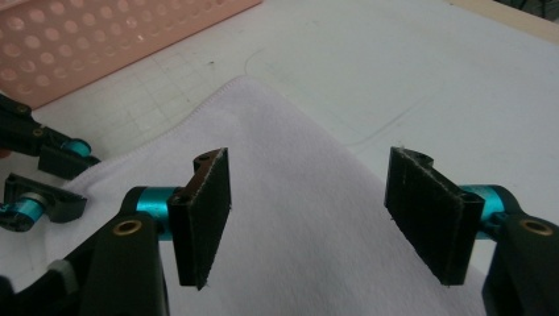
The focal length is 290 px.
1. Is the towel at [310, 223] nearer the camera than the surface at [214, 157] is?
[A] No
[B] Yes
[A] No
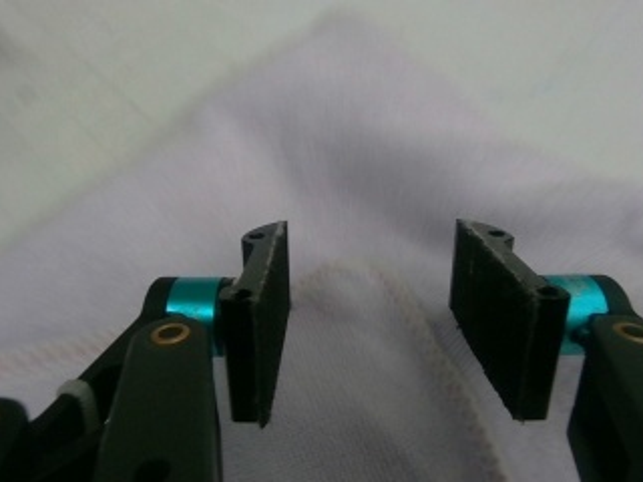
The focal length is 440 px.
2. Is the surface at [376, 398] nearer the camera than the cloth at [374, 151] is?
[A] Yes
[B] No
[A] Yes
